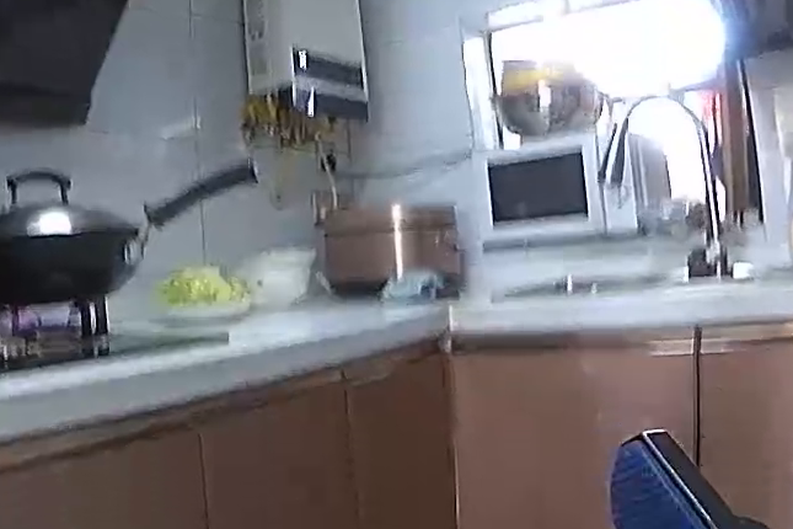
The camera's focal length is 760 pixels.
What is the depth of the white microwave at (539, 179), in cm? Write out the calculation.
Real size ≈ 23.4 cm
Endpoints: (533, 141), (548, 237)
Size in pixels = √((548 - 533)² + (237 - 141)²) = 97 px
Distance from the camera = focal length × real size / size in pixels = 760 × 23.4 / 97 = 183.3 cm
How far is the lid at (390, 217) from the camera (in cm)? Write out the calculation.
Real size ≈ 31.4 cm
Endpoints: (323, 221), (455, 215)
Size in pixels = √((455 - 323)² + (221 - 215)²) = 132 px
Distance from the camera = focal length × real size / size in pixels = 760 × 31.4 / 132 = 180.8 cm
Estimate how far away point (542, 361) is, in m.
1.216
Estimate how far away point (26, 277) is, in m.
0.973
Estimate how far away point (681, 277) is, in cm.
149.9
